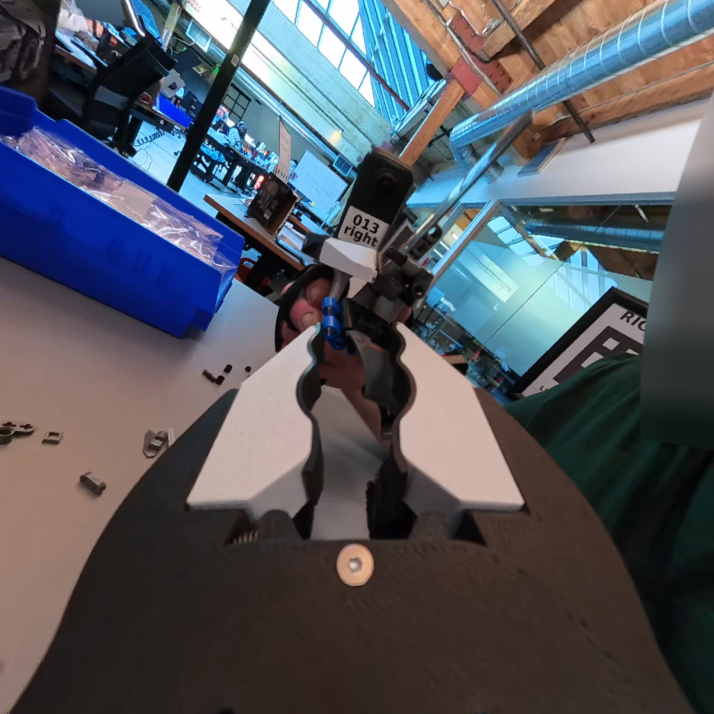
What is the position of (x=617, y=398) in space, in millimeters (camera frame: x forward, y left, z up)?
(340, -297, -47)

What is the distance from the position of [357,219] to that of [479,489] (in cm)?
25.1

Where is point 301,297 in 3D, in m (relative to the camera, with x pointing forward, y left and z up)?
(0.201, 0.037, 0.040)

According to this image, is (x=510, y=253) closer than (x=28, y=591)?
No

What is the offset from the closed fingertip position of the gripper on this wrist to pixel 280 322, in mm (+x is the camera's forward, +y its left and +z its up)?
(100, 65, 14)

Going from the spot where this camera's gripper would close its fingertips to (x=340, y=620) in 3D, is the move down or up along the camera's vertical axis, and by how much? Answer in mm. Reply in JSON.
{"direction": "down", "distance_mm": 53}

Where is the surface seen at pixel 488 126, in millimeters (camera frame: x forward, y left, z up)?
(3123, -1367, 2398)

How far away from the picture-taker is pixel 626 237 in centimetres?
292.0

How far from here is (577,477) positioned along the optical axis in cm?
31.0

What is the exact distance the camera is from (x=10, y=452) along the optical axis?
0.176m

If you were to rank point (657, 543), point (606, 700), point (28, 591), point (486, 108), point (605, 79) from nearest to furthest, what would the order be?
point (606, 700) < point (28, 591) < point (657, 543) < point (605, 79) < point (486, 108)

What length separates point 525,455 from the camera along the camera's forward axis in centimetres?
7.2

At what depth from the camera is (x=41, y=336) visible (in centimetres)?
24.4

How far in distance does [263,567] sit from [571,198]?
3776mm

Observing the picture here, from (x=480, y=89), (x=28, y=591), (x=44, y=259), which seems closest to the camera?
(x=28, y=591)

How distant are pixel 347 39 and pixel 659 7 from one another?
174.85 inches

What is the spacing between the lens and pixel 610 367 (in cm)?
37.3

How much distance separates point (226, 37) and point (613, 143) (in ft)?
17.384

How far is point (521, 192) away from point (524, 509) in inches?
175.63

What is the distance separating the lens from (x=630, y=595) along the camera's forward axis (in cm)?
4.9

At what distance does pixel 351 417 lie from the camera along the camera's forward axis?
477 mm

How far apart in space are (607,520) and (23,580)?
408 mm

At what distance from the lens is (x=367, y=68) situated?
4572mm

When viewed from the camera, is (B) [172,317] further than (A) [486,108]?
No

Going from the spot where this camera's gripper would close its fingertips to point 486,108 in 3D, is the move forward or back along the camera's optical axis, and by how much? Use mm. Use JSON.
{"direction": "forward", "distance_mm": 2955}

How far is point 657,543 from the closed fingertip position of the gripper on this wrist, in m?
0.307

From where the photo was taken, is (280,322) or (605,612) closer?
(605,612)
